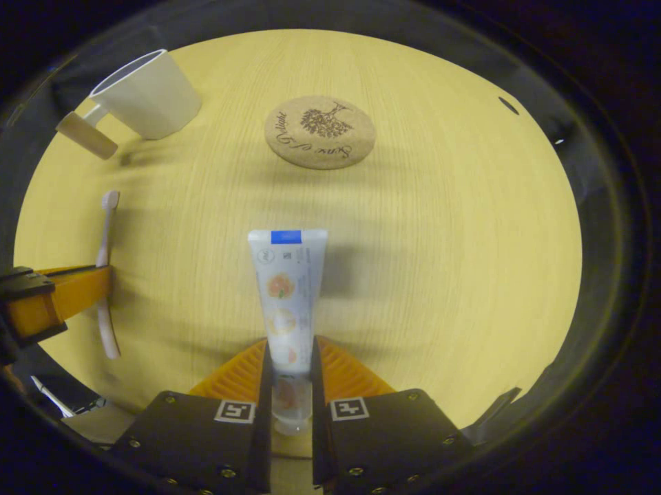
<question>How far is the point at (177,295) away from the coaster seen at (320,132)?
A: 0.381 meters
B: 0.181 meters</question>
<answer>B</answer>
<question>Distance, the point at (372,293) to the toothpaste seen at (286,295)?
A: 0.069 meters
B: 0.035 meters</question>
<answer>A</answer>
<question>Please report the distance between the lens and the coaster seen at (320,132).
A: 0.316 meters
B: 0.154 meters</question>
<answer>B</answer>
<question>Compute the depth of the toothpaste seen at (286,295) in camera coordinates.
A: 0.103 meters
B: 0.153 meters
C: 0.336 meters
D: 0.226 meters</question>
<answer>A</answer>
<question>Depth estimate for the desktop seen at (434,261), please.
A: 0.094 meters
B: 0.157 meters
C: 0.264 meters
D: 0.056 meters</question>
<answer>B</answer>
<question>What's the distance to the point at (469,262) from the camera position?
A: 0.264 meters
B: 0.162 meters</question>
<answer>B</answer>
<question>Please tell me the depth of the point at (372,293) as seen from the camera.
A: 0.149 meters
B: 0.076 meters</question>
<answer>A</answer>
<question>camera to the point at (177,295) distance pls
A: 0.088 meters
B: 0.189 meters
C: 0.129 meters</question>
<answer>C</answer>
